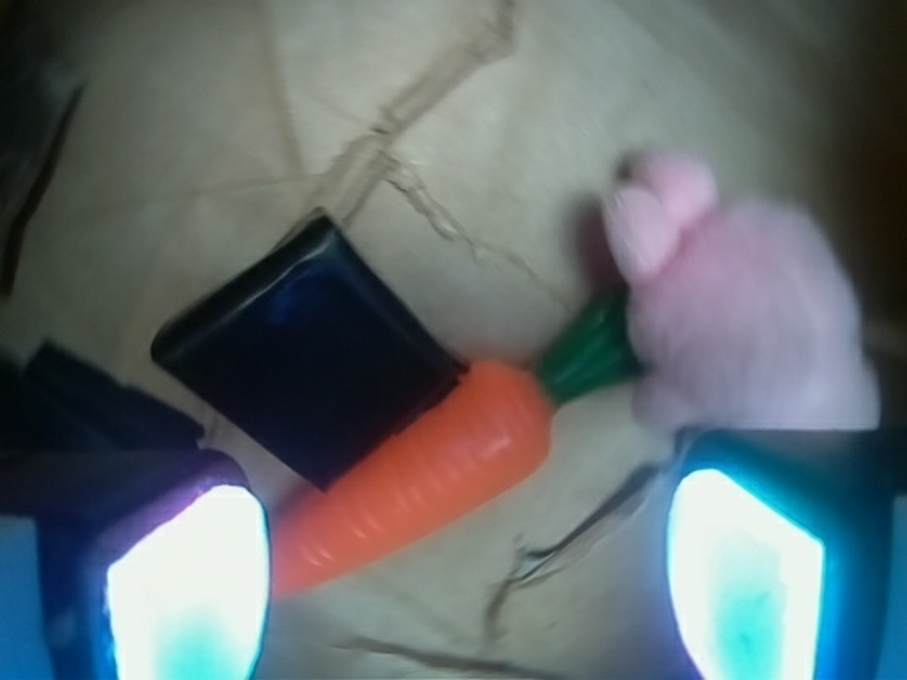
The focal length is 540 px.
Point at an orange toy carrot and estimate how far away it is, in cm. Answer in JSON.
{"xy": [418, 473], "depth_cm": 11.8}
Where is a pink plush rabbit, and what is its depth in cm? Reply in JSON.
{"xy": [738, 307], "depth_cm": 10.2}
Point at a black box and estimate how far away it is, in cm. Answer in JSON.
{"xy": [305, 349], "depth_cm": 11.2}
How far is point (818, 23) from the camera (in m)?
0.12
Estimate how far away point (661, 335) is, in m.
0.11
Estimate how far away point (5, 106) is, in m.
0.11
